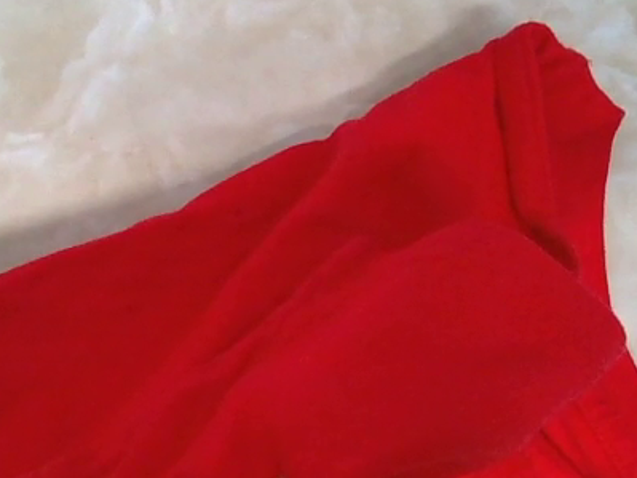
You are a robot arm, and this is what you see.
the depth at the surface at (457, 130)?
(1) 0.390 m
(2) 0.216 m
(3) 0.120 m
2

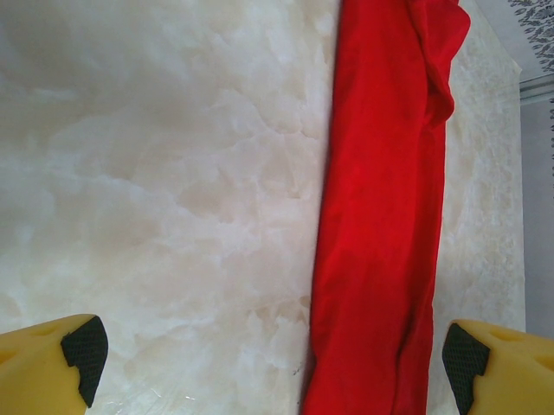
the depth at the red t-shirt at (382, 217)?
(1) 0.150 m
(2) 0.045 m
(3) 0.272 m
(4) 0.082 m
3

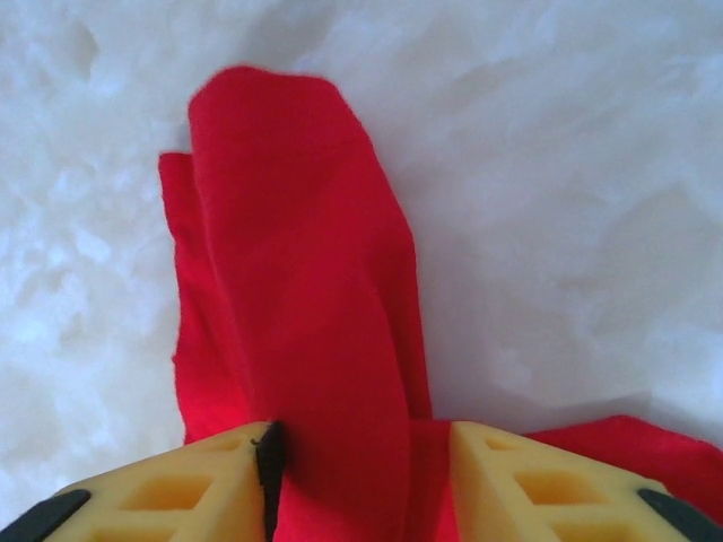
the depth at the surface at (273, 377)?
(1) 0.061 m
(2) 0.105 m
2

